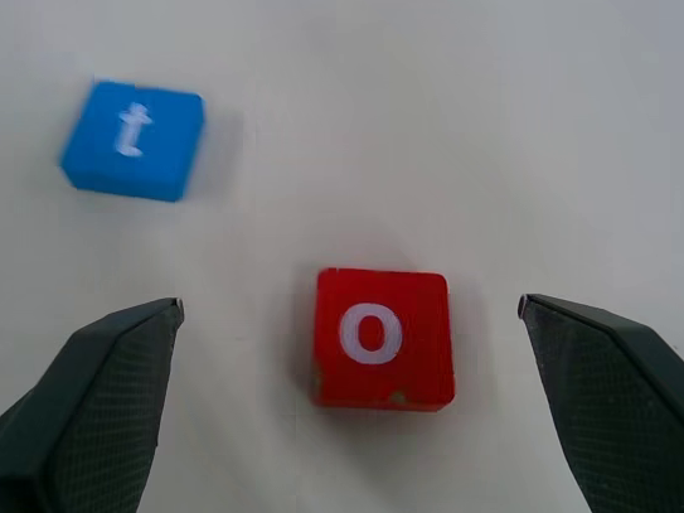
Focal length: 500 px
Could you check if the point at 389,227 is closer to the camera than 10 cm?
No
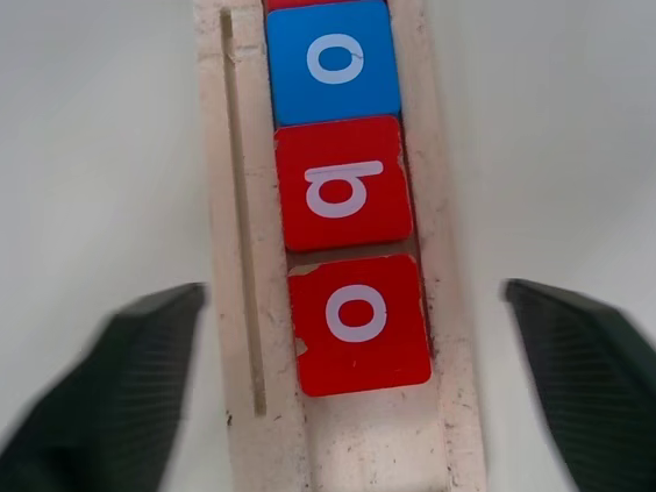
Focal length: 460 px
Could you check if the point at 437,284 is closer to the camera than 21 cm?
Yes
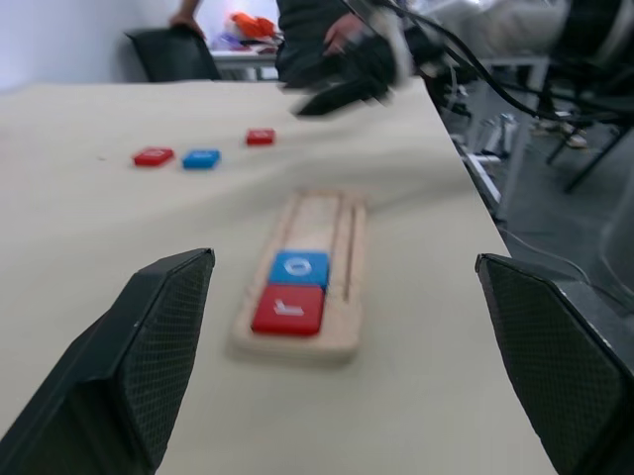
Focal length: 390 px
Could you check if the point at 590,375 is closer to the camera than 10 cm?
Yes
